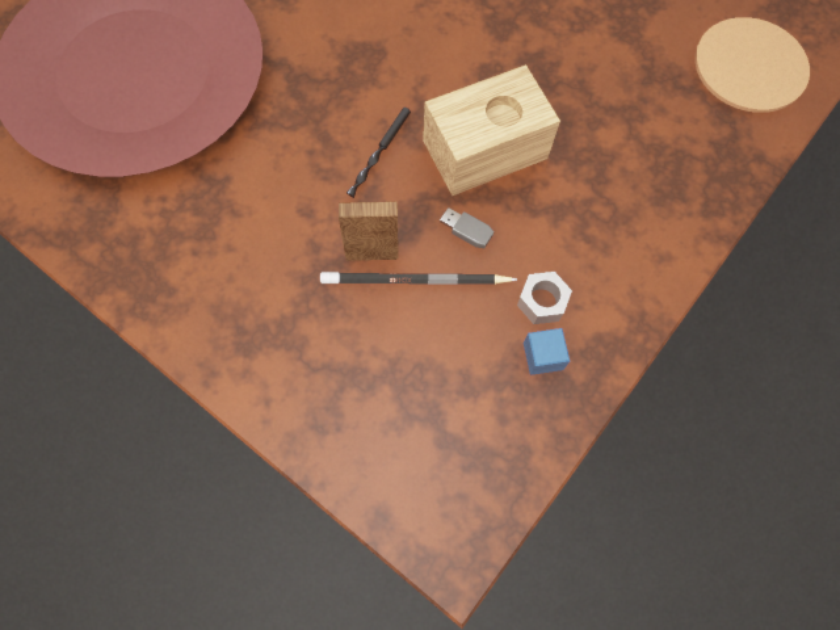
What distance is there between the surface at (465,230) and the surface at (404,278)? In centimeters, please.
approximately 5.9 cm

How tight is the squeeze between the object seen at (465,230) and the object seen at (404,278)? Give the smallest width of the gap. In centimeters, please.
approximately 2.2 cm

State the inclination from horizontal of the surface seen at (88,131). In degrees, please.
approximately 19°

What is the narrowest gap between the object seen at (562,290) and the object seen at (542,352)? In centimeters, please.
approximately 1.2 cm

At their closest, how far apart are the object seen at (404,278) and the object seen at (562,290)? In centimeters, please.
approximately 0.7 cm

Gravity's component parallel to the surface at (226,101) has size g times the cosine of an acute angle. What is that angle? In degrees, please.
approximately 81°

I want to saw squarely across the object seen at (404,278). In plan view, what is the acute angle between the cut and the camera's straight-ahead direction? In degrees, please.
approximately 0°

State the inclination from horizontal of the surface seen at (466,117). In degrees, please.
approximately 0°

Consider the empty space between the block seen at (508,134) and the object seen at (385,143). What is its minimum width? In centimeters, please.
approximately 2.0 cm

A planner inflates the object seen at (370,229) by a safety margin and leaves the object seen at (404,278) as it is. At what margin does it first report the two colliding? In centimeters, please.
approximately 1.1 cm

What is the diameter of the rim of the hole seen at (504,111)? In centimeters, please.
approximately 2.7 cm

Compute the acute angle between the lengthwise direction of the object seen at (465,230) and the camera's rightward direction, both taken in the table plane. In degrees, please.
approximately 32°

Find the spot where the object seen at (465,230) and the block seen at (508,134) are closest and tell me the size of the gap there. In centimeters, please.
approximately 1.4 cm

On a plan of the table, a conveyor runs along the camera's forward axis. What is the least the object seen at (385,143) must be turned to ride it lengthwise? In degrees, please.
approximately 26°

